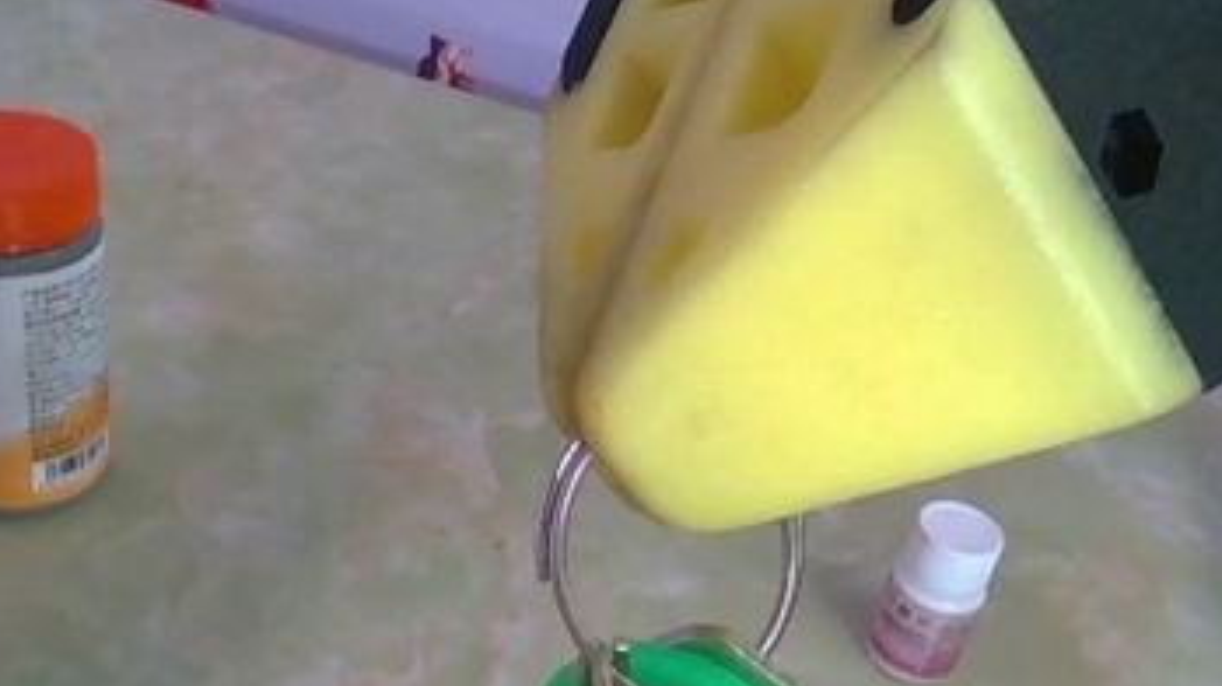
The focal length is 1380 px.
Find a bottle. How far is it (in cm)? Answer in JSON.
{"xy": [1, 236], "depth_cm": 35.5}
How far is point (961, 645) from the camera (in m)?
0.413
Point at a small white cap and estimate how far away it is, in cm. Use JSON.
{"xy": [950, 558], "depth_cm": 39.3}
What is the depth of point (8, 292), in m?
0.362
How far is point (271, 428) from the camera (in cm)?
46.3
